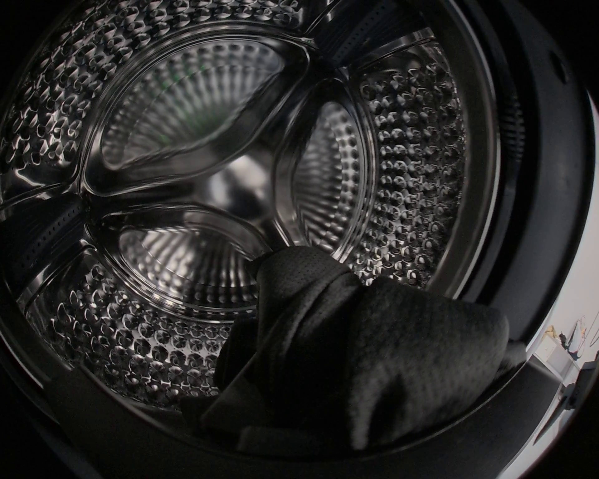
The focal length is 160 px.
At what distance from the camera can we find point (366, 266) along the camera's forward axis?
29.2cm

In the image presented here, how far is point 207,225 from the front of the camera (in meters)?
0.21

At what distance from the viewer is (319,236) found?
1.018ft

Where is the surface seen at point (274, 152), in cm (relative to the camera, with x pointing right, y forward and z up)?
(-3.3, 19.6, 11.5)

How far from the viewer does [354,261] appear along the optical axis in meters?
0.33

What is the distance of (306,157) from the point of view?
230 millimetres

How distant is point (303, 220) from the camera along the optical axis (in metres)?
0.27

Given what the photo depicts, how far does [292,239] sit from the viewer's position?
0.26 m

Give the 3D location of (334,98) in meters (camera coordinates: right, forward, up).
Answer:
(0.056, 0.210, 0.230)

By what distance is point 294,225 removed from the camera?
259mm

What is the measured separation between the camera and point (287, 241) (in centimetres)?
25.7
